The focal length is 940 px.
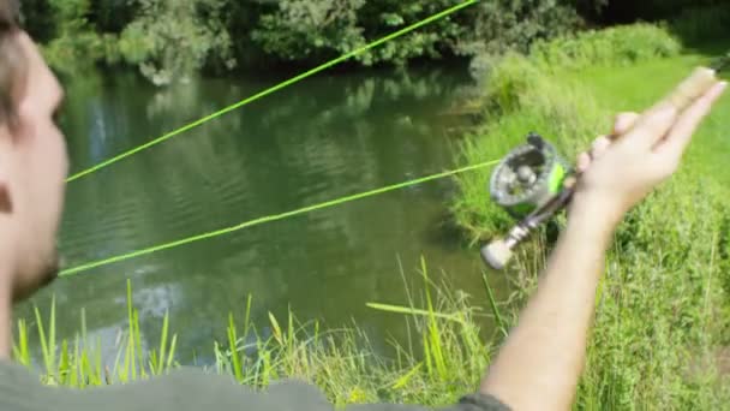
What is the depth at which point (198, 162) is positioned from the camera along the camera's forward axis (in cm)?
1367

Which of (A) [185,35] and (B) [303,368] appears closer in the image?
(B) [303,368]

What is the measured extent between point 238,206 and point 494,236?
4.20 m

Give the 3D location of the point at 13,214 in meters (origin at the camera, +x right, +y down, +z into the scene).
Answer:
(-0.27, 0.01, 0.74)

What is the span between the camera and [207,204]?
36.2 ft

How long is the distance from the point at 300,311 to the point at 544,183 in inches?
218

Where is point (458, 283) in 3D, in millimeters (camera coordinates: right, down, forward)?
(709, 590, 7195)

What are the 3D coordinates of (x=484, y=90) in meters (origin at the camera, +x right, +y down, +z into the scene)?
(1.67, -1.61, 13.23)

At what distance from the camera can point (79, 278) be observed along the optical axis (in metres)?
8.93

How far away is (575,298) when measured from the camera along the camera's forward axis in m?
1.01

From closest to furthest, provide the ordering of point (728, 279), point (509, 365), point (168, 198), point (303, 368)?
1. point (509, 365)
2. point (303, 368)
3. point (728, 279)
4. point (168, 198)

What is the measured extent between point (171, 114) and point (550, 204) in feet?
58.4

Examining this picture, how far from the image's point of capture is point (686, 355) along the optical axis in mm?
3307

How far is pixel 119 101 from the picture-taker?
21500 millimetres

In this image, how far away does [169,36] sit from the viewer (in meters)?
22.3

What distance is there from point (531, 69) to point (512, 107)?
128cm

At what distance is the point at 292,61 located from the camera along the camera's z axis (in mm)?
23281

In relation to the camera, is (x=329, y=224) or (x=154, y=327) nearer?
(x=154, y=327)

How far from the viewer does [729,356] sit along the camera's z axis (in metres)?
4.10

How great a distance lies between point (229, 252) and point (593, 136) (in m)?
4.13

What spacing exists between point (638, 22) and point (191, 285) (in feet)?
36.1

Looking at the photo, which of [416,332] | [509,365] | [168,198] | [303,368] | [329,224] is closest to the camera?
[509,365]
